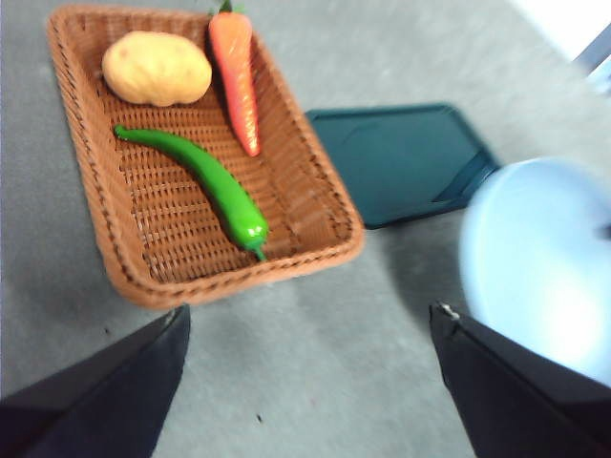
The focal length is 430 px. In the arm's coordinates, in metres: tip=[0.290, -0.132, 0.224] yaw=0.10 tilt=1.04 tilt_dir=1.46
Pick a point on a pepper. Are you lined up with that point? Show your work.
Pepper: pixel (205, 177)
Spot straight below the gripper: (210, 447)
Gap right in the image ≈ -0.037 m
Gap up in the image ≈ 0.192 m
Image right, in the arm's axes = (cos(yaw), sin(yaw)) = (cos(0.10), sin(0.10)) = (0.995, 0.100)
Image up, in the arm's axes = (-sin(yaw), cos(yaw)) = (-0.100, 0.995)
Move = gap right × image right + gap up × image up = -0.037 × (0.995, 0.100) + 0.192 × (-0.100, 0.995) = (-0.056, 0.187) m
Goal = tip + move = (0.290, -0.132) + (-0.056, 0.187) = (0.234, 0.055) m
Length of the move = √((-0.056)² + 0.187²) = 0.195 m
Lined up (within 0.02 m)? 0.195 ≥ 0.02, so no
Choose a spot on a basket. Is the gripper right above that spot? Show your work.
Basket: pixel (106, 219)
Spot straight below the gripper: (210, 447)
Gap right in the image ≈ -0.094 m
Gap up in the image ≈ 0.117 m
Image right, in the arm's axes = (cos(yaw), sin(yaw)) = (cos(0.10), sin(0.10)) = (0.995, 0.100)
Image up, in the arm's axes = (-sin(yaw), cos(yaw)) = (-0.100, 0.995)
Move = gap right × image right + gap up × image up = -0.094 × (0.995, 0.100) + 0.117 × (-0.100, 0.995) = (-0.105, 0.107) m
Goal = tip + move = (0.290, -0.132) + (-0.105, 0.107) = (0.185, -0.025) m
Length of the move = √((-0.105)² + 0.107²) = 0.150 m
Lined up (within 0.02 m)? 0.150 ≥ 0.02, so no
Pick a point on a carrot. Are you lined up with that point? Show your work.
Carrot: pixel (237, 80)
Spot straight below the gripper: (210, 447)
Gap right in the image ≈ -0.026 m, ignoring height (the point only appears right of the landing spot because of the viewpoint)
Gap up in the image ≈ 0.300 m
Image right, in the arm's axes = (cos(yaw), sin(yaw)) = (cos(0.10), sin(0.10)) = (0.995, 0.100)
Image up, in the arm's axes = (-sin(yaw), cos(yaw)) = (-0.100, 0.995)
Move = gap right × image right + gap up × image up = -0.026 × (0.995, 0.100) + 0.300 × (-0.100, 0.995) = (-0.056, 0.296) m
Goal = tip + move = (0.290, -0.132) + (-0.056, 0.296) = (0.234, 0.164) m
Length of the move = √((-0.056)² + 0.296²) = 0.301 m
Lined up (within 0.02 m)? 0.301 ≥ 0.02, so no
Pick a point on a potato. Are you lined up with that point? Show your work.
Potato: pixel (155, 67)
Spot straight below the gripper: (210, 447)
Gap right in the image ≈ -0.095 m
Gap up in the image ≈ 0.273 m
Image right, in the arm's axes = (cos(yaw), sin(yaw)) = (cos(0.10), sin(0.10)) = (0.995, 0.100)
Image up, in the arm's axes = (-sin(yaw), cos(yaw)) = (-0.100, 0.995)
Move = gap right × image right + gap up × image up = -0.095 × (0.995, 0.100) + 0.273 × (-0.100, 0.995) = (-0.122, 0.262) m
Goal = tip + move = (0.290, -0.132) + (-0.122, 0.262) = (0.168, 0.130) m
Length of the move = √((-0.122)² + 0.262²) = 0.289 m
Lined up (within 0.02 m)? 0.289 ≥ 0.02, so no
